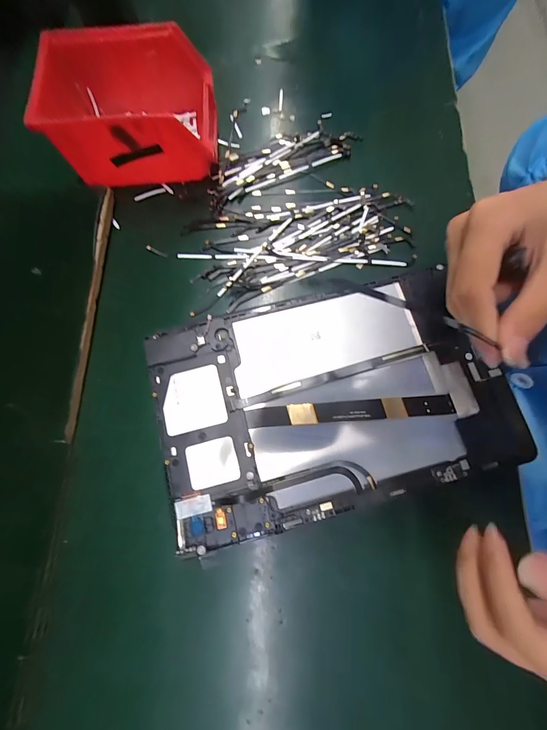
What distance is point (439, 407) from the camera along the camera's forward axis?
0.213 meters

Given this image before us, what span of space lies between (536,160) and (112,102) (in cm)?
38.2

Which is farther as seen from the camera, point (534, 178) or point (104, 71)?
point (104, 71)

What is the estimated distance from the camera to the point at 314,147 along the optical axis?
319 millimetres

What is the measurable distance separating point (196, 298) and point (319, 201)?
0.502ft

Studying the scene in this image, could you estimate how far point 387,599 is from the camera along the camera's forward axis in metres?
0.229

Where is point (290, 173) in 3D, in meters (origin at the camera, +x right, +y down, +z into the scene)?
(0.017, -0.192, 0.311)

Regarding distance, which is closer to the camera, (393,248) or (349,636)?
(349,636)

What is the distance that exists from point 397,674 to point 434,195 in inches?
38.62

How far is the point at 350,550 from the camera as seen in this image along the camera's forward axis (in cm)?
23.0

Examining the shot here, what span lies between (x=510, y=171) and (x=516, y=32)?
2.428ft

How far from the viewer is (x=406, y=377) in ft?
0.710

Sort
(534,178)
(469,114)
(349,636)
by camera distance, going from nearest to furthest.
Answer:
(534,178), (349,636), (469,114)

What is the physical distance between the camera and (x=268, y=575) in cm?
22.5

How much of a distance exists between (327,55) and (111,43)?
46.8 cm

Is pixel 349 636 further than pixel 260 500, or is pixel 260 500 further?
pixel 349 636

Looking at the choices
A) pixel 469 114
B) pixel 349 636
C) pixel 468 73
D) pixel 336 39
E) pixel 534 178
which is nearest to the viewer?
pixel 534 178

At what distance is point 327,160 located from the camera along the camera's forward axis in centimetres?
31.0

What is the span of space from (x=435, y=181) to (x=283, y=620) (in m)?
0.975

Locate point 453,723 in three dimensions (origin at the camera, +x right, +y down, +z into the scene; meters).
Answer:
(0.123, 0.245, 0.212)

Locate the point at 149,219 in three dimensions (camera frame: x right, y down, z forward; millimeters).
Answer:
(-122, -142, 303)

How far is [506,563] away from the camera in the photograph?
144 mm

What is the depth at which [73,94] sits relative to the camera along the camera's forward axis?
0.311 meters
